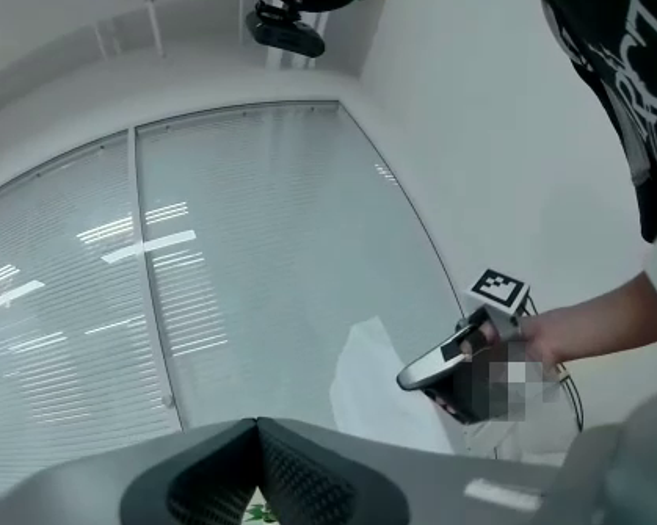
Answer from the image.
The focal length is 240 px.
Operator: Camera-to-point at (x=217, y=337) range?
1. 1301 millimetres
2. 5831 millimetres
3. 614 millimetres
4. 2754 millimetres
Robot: 3
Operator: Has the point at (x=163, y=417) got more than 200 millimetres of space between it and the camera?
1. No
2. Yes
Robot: 2
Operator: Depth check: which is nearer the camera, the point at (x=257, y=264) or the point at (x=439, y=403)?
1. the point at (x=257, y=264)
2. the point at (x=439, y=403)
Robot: 2
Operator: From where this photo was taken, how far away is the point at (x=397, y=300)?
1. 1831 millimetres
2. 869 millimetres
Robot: 2
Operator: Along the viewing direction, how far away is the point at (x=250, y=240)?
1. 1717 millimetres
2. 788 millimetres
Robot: 2
